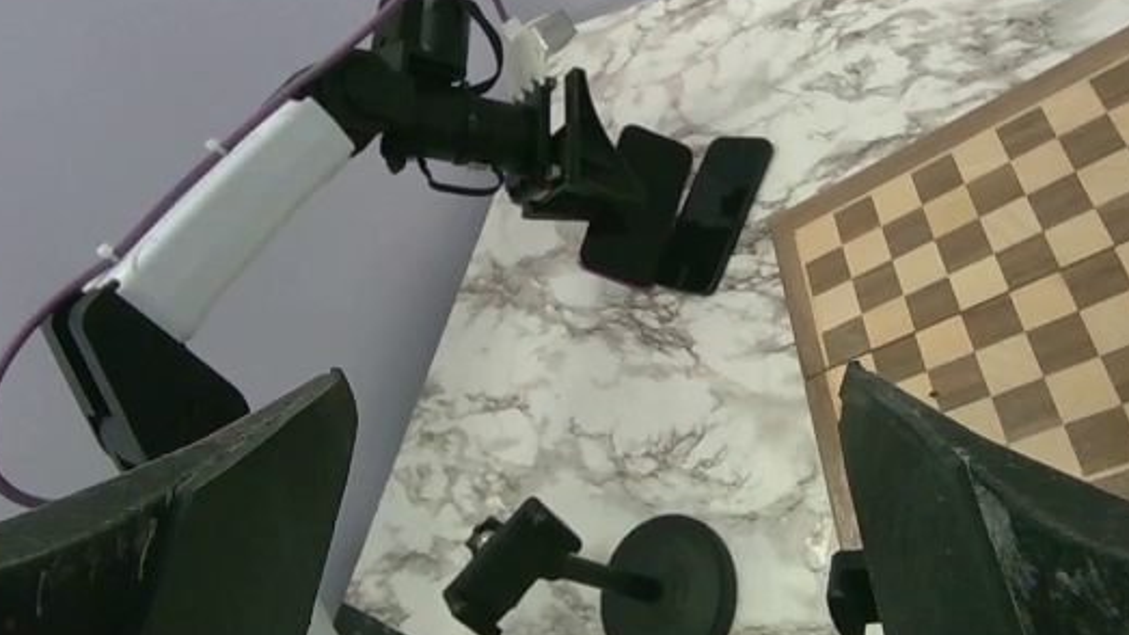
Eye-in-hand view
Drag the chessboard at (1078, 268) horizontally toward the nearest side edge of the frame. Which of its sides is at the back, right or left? Left.
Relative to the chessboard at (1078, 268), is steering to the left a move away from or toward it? Away from.
